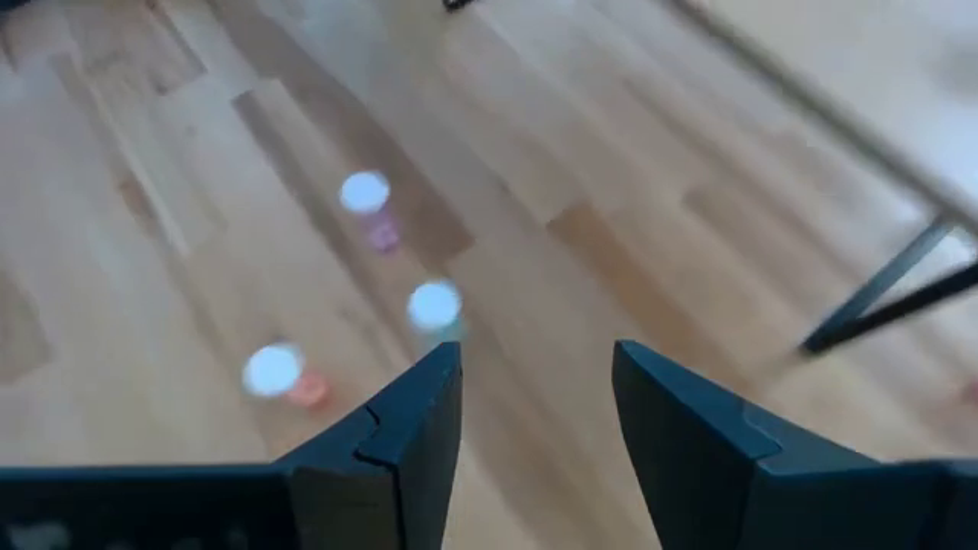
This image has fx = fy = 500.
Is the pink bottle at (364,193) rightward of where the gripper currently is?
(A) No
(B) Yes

A

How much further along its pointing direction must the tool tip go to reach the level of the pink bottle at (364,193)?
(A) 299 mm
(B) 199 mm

B

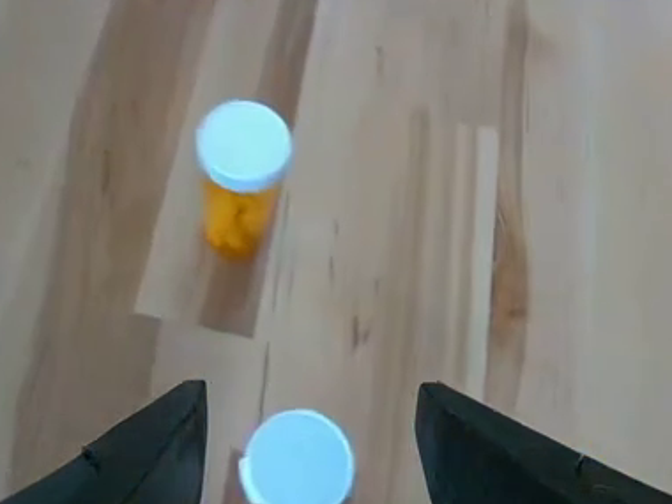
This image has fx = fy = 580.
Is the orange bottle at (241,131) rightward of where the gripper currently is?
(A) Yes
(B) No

B

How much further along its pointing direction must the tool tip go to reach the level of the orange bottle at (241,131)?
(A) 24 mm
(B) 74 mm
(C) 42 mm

B

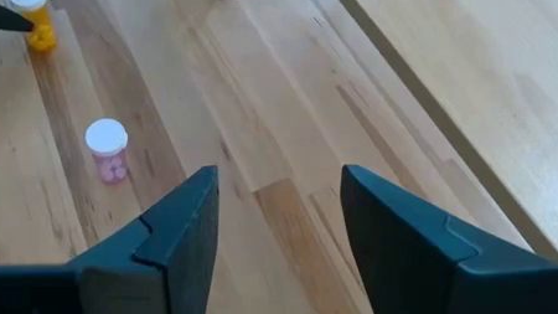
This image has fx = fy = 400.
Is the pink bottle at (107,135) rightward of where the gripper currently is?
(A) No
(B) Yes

A

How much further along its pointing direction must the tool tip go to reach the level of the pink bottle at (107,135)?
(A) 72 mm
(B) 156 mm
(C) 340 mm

B

